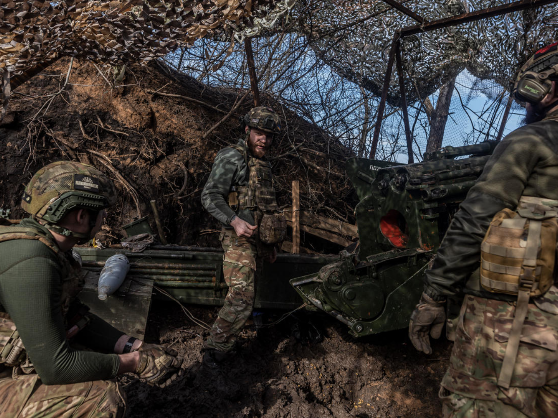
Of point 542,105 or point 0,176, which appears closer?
point 542,105

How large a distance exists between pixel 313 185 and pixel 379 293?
10.4ft

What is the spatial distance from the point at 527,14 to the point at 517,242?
4515 millimetres

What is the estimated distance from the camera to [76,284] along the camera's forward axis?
6.88ft

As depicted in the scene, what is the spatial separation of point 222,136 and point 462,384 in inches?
201

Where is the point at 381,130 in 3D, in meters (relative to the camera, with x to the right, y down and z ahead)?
(1.75, -1.34, 7.02)

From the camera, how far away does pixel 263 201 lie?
3.83m

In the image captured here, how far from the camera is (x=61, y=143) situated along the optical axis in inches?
230

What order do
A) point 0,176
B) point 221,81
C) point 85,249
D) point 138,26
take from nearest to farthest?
1. point 138,26
2. point 85,249
3. point 0,176
4. point 221,81

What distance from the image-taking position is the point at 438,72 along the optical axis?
637cm

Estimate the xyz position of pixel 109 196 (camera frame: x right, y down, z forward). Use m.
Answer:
(-0.85, -0.06, 2.06)

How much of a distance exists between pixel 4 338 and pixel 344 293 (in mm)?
2542

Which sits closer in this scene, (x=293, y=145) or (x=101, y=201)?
(x=101, y=201)

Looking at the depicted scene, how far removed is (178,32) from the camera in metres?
3.02

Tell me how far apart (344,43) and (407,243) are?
13.0 ft

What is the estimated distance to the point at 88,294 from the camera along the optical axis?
4.02 m

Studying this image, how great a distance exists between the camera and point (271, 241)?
372 cm

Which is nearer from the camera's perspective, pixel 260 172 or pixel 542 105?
pixel 542 105

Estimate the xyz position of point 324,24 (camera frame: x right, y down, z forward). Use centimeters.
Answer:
(70, -282, 628)

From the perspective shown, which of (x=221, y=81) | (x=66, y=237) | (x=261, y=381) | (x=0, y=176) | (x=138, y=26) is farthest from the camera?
(x=221, y=81)

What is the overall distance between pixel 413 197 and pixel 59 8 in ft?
9.99

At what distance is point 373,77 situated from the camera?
262 inches

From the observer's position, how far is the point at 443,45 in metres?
6.05
